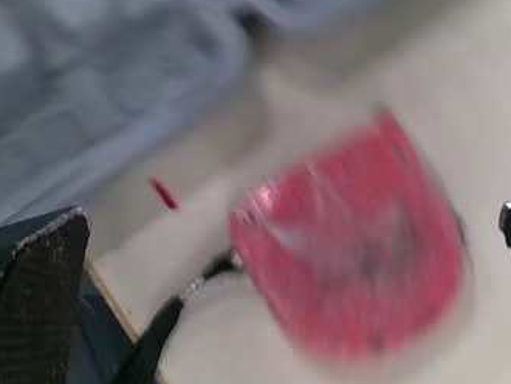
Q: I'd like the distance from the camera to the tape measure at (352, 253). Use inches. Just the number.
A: 6
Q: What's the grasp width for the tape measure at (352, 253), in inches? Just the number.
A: 2
